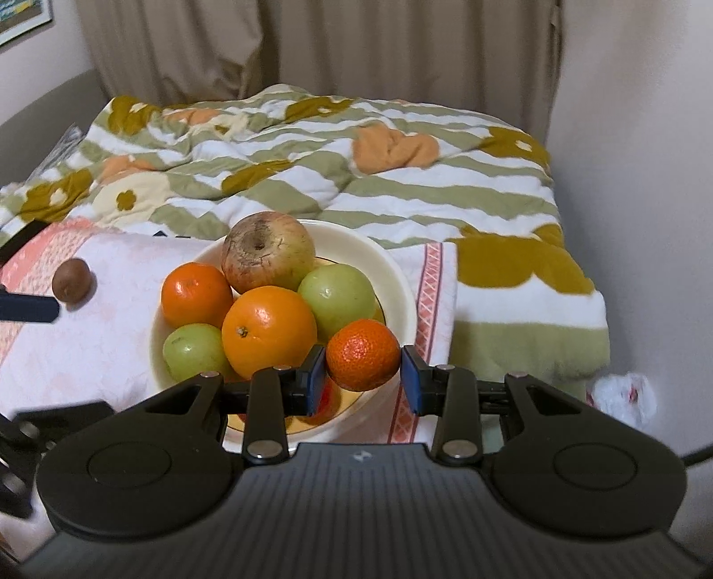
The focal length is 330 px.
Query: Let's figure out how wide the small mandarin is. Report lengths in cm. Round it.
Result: 3
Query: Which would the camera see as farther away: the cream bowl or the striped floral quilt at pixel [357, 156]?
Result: striped floral quilt
